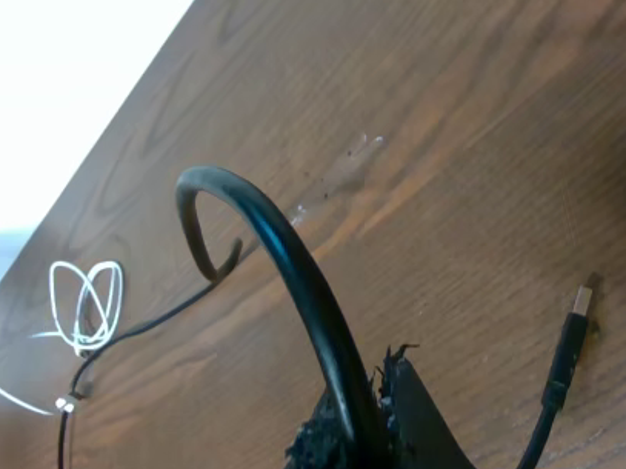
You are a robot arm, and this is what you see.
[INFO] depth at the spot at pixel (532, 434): 0.19 metres
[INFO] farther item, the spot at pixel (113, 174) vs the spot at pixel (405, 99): the spot at pixel (113, 174)
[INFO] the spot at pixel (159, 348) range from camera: 0.40 metres
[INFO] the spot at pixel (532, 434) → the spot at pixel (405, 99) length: 0.18 metres
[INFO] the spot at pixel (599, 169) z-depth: 0.19 metres
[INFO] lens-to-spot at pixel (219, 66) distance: 0.43 metres
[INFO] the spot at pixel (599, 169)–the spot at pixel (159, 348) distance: 0.34 metres
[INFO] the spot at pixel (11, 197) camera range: 0.65 metres
